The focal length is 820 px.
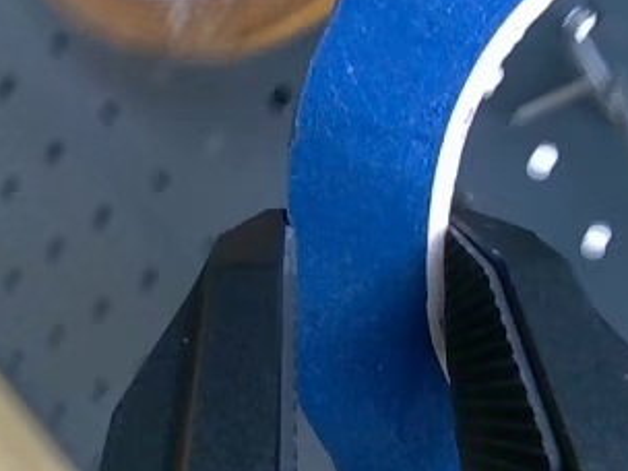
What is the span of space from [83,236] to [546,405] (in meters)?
0.202

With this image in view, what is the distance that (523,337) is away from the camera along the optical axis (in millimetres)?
73

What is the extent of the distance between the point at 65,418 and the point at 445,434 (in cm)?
21.9

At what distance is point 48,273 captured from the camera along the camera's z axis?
0.856 feet

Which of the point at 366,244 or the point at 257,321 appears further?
the point at 366,244

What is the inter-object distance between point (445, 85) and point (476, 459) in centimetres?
4.1

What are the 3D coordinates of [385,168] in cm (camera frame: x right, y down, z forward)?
(0.8, -0.8, 9.6)

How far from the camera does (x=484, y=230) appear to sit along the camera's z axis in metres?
0.089

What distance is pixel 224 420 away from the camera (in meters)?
0.064

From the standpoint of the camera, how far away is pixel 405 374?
10.0 centimetres

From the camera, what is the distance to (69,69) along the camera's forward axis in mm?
220

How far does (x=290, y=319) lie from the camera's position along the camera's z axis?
0.240 ft

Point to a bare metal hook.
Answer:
(602,87)

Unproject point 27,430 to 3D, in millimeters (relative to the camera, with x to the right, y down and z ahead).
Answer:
(-103, 70, 296)

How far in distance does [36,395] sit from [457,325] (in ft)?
0.763

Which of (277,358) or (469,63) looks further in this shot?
(469,63)

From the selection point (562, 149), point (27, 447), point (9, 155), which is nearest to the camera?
point (562, 149)

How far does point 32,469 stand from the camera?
0.298 meters
